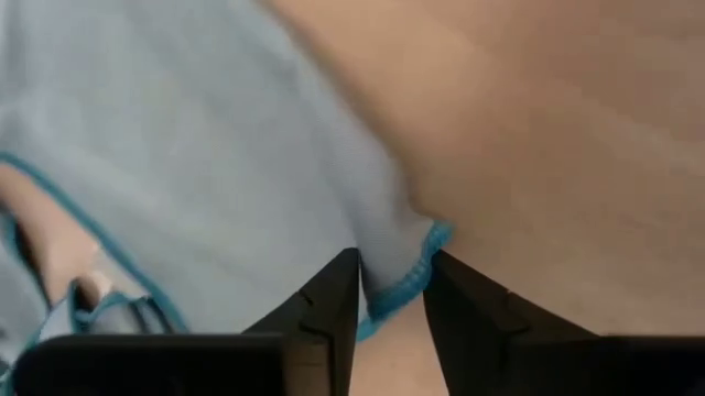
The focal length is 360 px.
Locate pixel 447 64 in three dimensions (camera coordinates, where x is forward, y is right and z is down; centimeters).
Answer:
(9.2, 2.5, -3.6)

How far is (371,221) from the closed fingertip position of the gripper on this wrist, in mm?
14

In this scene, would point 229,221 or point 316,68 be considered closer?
point 316,68

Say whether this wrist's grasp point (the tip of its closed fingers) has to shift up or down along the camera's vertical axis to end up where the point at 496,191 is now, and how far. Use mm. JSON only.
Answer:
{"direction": "up", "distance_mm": 21}

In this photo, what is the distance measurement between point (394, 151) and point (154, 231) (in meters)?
0.135

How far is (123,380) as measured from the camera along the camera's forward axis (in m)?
0.036

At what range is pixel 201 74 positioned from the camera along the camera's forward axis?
12.9 cm

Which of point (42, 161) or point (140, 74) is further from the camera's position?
point (42, 161)

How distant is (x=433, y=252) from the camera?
102mm

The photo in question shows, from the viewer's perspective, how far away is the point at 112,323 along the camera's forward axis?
0.686 feet

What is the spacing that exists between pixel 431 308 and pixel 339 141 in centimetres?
5.7

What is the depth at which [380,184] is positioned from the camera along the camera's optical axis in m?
0.111

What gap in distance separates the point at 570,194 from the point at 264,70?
9.8 centimetres

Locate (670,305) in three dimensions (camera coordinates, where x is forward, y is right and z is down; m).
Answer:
(0.091, 0.082, 0.027)

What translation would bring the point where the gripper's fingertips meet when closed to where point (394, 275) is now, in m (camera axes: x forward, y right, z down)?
(0.010, 0.003, 0.007)

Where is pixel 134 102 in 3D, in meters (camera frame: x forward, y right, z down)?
(0.150, -0.093, -0.042)

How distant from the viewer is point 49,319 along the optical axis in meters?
0.252

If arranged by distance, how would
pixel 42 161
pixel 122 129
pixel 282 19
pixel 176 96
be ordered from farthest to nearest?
pixel 42 161 > pixel 122 129 > pixel 176 96 > pixel 282 19

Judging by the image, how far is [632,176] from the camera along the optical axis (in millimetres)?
84

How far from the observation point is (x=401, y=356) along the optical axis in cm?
13.7

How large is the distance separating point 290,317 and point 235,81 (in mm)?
92

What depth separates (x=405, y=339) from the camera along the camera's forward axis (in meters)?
0.133

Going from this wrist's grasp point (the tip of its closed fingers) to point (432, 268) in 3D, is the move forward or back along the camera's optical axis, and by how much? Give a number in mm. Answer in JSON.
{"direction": "back", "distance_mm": 18}

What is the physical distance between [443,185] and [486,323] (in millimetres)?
50

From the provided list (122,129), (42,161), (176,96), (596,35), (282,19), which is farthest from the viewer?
(42,161)

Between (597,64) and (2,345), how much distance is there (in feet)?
1.506

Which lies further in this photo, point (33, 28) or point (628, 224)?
point (33, 28)
